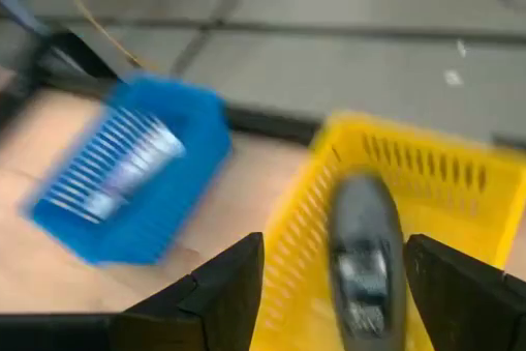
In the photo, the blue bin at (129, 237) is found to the left of the gripper.
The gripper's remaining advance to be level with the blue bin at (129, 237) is 0.11 metres.
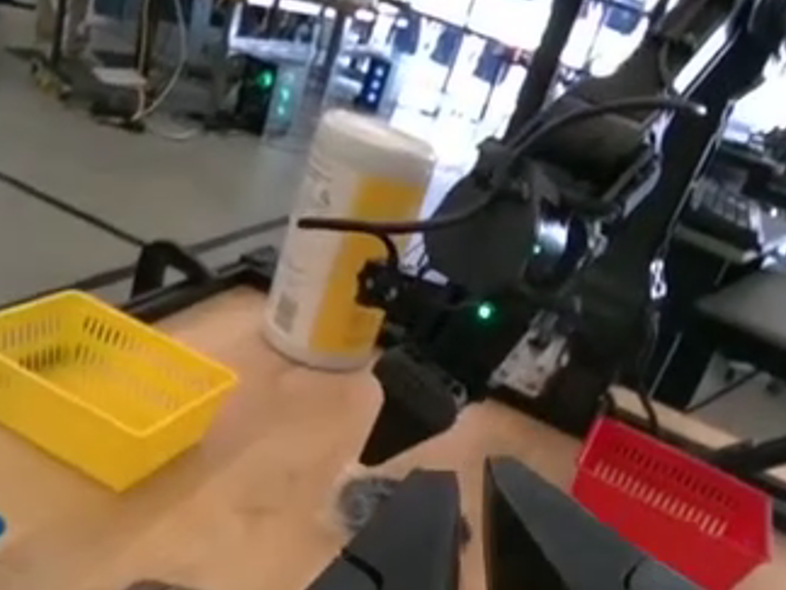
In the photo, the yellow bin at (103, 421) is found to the left of the gripper.
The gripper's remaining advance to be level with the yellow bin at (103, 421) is 0.32 metres.
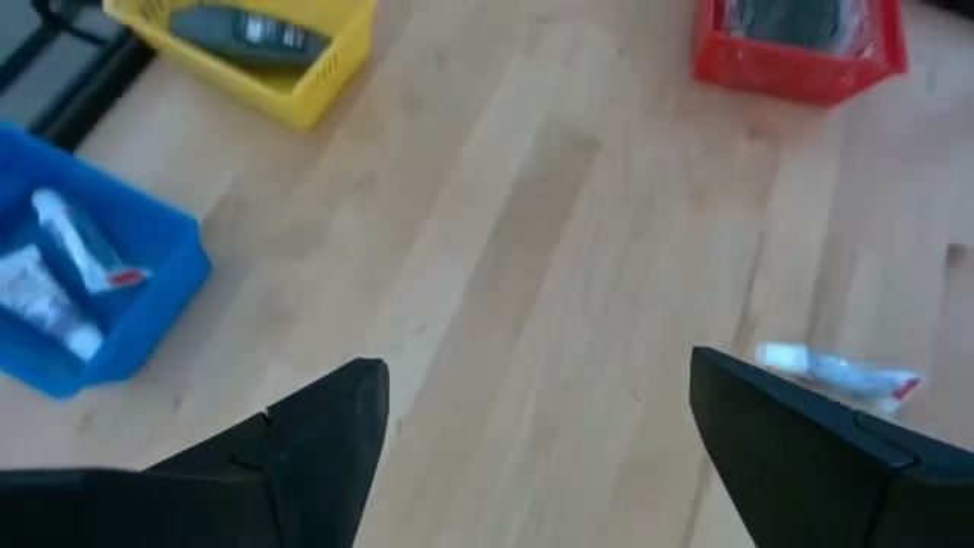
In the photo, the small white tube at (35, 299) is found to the left of the gripper.
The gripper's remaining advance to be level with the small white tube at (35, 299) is 0.18 metres.
